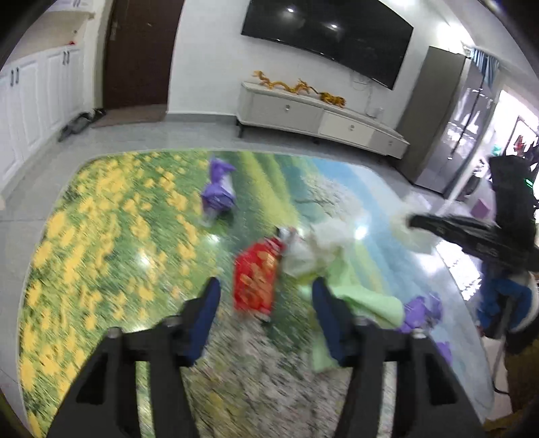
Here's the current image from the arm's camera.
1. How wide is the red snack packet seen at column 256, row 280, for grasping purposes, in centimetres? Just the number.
3.5
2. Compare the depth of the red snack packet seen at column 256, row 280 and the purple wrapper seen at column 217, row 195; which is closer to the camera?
red snack packet
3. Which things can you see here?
There are red, purple, white and pale green wrappers, a patterned table, dark grippers, a low white cabinet with an orange-brown ornament on it, a wall-mounted screen, white cupboards and a dark door.
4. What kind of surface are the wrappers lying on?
A table with a colourful patterned top
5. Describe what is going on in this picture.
Several crumpled wrappers in red, purple, white and pale green are scattered on a colourful patterned table in a home. Dark gripper fingers reach in from the bottom, and another dark gripper on the right is near a whitish item. Behind the table are a low white cabinet and a dark wall-mounted screen.
